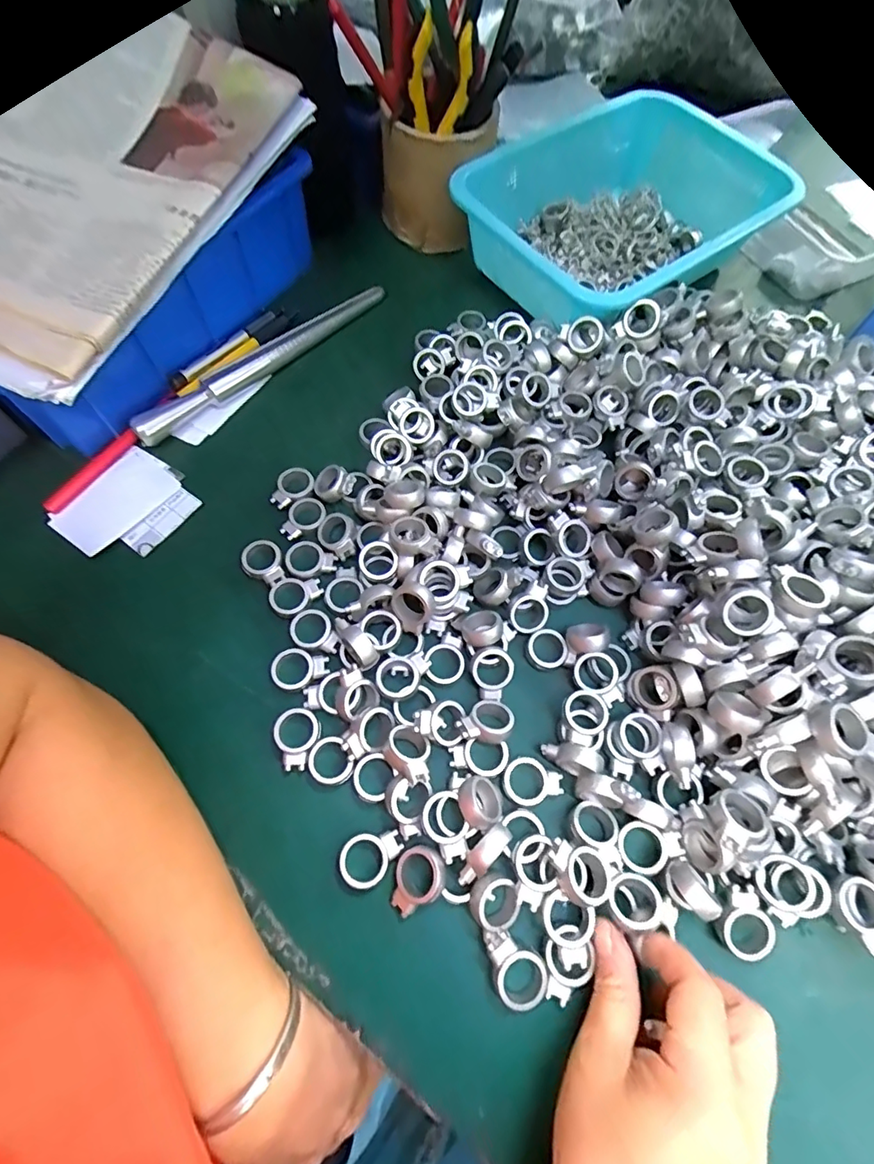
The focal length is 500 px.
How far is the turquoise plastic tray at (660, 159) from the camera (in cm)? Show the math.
Opposite edges: (485, 276), (765, 150)
Real span: about 26.7 cm
Span in the image = sqrt((765 - 485)^2 + (276 - 150)^2) = 307 px
Distance from the camera = focal length * real span / span in the image = 500 * 26.7 / 307 = 43.5 cm
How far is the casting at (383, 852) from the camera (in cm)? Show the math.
Opposite edges: (341, 848), (403, 848)
Real span: about 3.4 cm
Span in the image = 403 - 341 = 62 px
Distance from the camera = focal length * real span / span in the image = 500 * 3.4 / 62 = 27.4 cm
